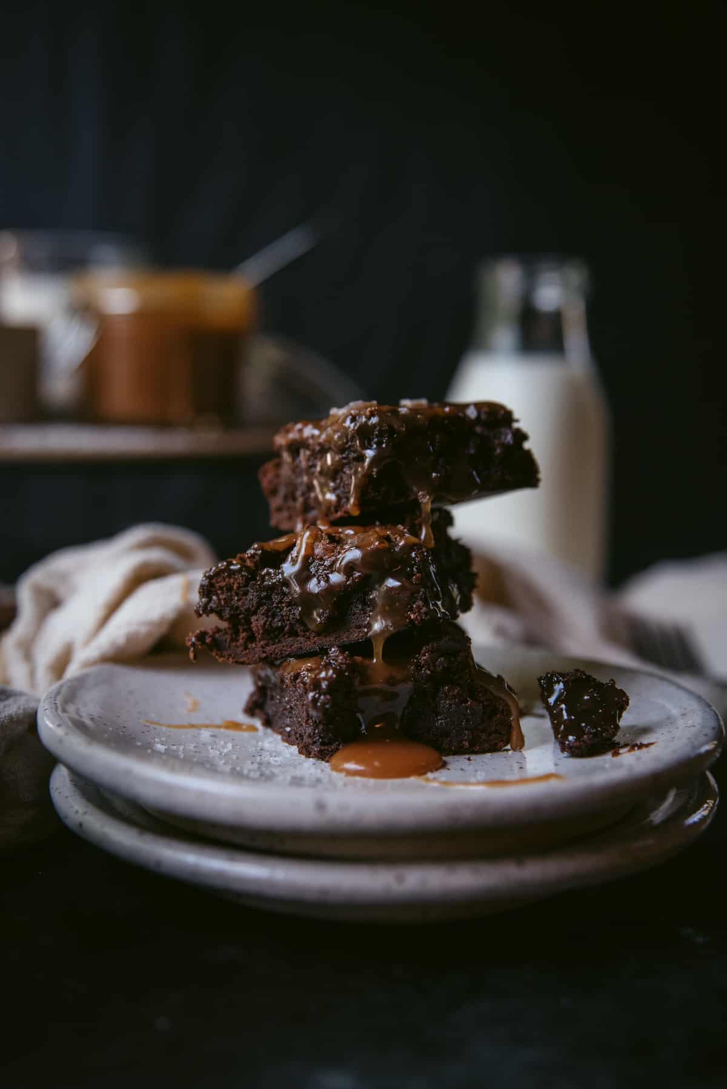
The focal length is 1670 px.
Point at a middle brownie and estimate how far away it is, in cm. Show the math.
Position in the image: (331, 590)
Edge pixels: (197, 614), (470, 562)
Apparent size = sqrt((470 - 197)^2 + (614 - 562)^2) = 278 px
True size: about 7.2 cm
Depth = focal length * true size / apparent size = 1670 * 7.2 / 278 = 43.3 cm
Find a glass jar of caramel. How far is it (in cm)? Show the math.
Position in the image: (165, 345)
Edge pixels: (84, 361), (252, 328)
Apparent size = sqrt((252 - 84)^2 + (361 - 328)^2) = 171 px
True size: about 7.5 cm
Depth = focal length * true size / apparent size = 1670 * 7.5 / 171 = 73.2 cm
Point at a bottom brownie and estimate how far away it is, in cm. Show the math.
Position in the image: (389, 697)
Edge pixels: (249, 697), (514, 697)
Apparent size = 514 - 249 = 265 px
True size: about 6.8 cm
Depth = focal length * true size / apparent size = 1670 * 6.8 / 265 = 42.9 cm
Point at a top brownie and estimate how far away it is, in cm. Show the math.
Position in the image: (392, 460)
Edge pixels: (260, 477), (523, 442)
Apparent size = sqrt((523 - 260)^2 + (477 - 442)^2) = 265 px
True size: about 7.1 cm
Depth = focal length * true size / apparent size = 1670 * 7.1 / 265 = 44.7 cm
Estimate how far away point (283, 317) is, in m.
1.033
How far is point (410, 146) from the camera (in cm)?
99.6
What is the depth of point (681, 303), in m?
1.055
